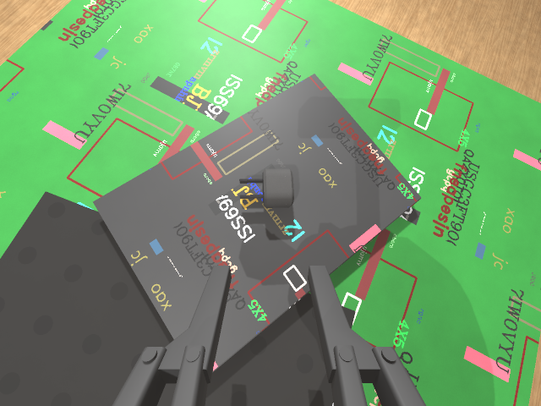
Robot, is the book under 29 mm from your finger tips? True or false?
False.
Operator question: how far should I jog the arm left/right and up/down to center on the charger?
Right: 3 mm; up: 25 mm.
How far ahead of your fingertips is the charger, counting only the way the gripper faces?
Approx. 57 mm.
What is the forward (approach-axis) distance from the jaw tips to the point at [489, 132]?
Approx. 147 mm.
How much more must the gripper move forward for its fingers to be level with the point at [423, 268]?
Approx. 51 mm.
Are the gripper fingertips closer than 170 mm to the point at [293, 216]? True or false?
True.
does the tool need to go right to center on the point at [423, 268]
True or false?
True.
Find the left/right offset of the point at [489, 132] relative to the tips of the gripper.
Right: 233 mm.
